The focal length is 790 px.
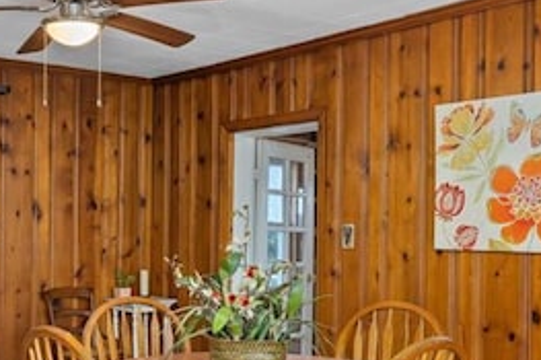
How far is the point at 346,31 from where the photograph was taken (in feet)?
14.7

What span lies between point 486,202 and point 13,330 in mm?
3087

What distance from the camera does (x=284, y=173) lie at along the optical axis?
5695mm

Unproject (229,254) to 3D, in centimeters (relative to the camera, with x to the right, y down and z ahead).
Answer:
(-15, 26, 278)

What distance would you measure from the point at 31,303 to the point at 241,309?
2944mm

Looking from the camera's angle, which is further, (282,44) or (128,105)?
(128,105)

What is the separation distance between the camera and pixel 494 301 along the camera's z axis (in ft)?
12.4

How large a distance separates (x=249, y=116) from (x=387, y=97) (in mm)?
1111

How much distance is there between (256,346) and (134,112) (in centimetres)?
344

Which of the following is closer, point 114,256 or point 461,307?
point 461,307

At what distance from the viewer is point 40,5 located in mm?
3789

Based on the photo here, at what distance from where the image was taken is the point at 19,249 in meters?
5.08

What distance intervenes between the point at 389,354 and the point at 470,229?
29.8 inches

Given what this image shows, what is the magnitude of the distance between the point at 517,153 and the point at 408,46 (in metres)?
0.87

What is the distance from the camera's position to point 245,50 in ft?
16.1

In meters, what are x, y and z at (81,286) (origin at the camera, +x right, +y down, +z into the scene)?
(-1.32, 0.75, 5.35)

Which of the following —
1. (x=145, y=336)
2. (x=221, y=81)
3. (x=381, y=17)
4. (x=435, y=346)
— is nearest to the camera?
(x=435, y=346)

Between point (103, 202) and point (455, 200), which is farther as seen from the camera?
point (103, 202)

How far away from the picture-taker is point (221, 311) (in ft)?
8.58

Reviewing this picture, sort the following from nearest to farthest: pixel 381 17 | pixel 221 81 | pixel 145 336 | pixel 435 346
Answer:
pixel 435 346 < pixel 145 336 < pixel 381 17 < pixel 221 81

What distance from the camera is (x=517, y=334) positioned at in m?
3.71

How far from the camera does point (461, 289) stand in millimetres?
3916

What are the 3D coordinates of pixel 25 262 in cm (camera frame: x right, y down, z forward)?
(-164, 55, 510)
